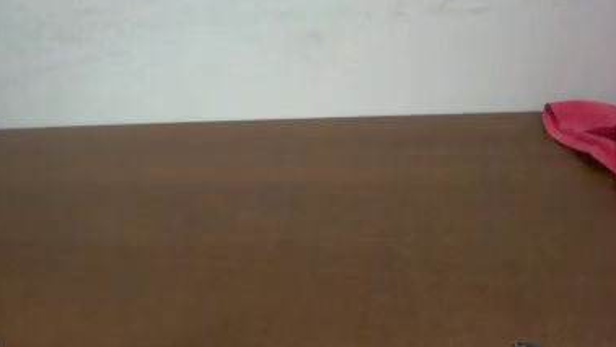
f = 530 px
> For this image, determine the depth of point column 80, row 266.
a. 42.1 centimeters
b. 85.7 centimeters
a. 42.1 centimeters
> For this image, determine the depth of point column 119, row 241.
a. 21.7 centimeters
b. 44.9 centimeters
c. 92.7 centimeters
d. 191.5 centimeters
b. 44.9 centimeters
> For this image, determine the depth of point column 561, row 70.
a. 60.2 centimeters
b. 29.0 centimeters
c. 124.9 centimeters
a. 60.2 centimeters
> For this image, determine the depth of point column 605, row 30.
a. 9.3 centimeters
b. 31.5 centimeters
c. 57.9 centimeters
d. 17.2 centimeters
c. 57.9 centimeters
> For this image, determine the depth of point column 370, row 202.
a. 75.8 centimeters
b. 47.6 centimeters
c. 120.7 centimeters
b. 47.6 centimeters
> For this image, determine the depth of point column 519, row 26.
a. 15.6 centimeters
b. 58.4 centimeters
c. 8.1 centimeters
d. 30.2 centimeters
b. 58.4 centimeters
